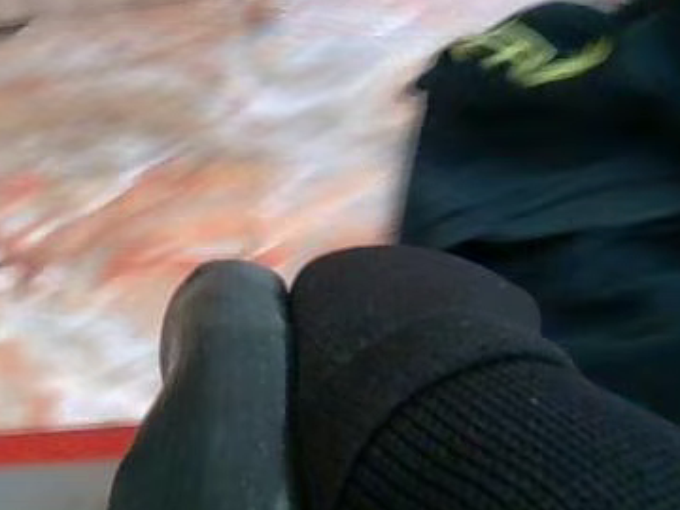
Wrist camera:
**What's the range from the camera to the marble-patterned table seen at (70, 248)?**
413 mm

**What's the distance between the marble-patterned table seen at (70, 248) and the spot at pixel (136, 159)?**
128 mm

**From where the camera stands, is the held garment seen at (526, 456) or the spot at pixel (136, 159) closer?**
The held garment seen at (526, 456)

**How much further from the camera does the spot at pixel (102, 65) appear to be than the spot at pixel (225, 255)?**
378 mm

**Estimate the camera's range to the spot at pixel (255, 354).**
76 mm

